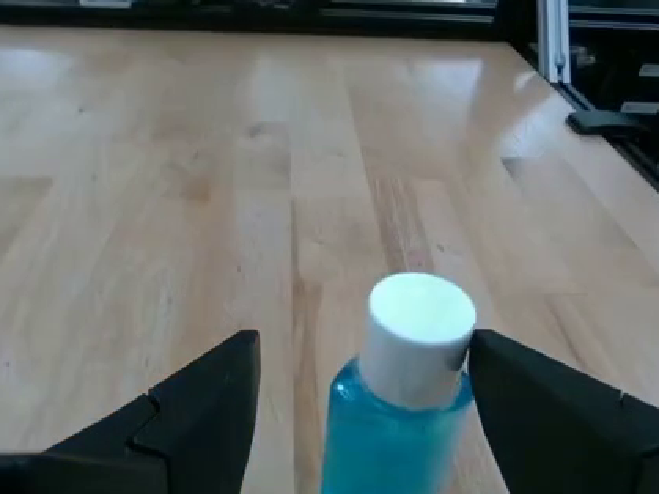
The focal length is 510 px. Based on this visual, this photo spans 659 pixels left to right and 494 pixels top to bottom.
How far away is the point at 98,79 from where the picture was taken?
40.6 centimetres

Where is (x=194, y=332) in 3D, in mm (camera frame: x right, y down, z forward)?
(-57, 36, 211)

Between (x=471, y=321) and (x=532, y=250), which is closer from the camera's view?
(x=471, y=321)

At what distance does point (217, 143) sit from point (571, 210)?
0.732ft

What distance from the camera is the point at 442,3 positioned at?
1.840ft

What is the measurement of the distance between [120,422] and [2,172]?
29.2 cm

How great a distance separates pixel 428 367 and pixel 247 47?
1.460ft

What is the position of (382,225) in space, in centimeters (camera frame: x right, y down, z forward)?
(2.9, -1.1, 27.7)

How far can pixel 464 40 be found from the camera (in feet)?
1.758

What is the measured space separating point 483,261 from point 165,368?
0.527 ft

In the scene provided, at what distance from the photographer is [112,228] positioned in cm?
26.1

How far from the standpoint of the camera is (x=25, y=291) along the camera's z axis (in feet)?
0.731

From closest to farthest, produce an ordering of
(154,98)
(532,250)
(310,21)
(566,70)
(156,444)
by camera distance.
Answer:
1. (156,444)
2. (532,250)
3. (154,98)
4. (566,70)
5. (310,21)

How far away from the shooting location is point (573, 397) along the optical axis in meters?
0.073

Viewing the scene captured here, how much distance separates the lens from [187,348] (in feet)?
0.671

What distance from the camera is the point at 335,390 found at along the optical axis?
122 mm

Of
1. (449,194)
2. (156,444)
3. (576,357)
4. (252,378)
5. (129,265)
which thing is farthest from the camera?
(449,194)

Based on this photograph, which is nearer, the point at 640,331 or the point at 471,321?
the point at 471,321

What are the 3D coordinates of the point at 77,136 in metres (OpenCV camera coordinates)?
(-0.167, -0.074, 0.334)

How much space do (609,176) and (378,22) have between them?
0.291 meters

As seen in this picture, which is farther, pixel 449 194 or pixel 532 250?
pixel 449 194

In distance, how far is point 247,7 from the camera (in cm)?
51.1

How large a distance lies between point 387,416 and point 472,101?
35.8cm
